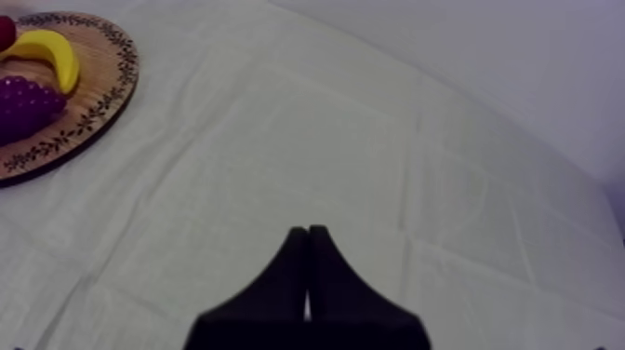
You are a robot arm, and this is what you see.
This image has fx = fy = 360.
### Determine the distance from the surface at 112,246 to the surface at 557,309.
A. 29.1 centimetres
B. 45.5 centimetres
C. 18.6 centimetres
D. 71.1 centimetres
B. 45.5 centimetres

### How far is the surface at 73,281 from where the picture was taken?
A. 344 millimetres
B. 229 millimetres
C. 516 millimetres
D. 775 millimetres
B. 229 millimetres

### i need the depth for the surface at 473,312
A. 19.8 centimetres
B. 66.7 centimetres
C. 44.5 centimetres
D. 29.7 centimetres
D. 29.7 centimetres

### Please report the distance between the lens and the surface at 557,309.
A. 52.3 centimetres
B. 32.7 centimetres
B. 32.7 centimetres

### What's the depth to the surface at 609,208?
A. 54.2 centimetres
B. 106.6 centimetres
A. 54.2 centimetres

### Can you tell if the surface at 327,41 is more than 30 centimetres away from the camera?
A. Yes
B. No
A. Yes

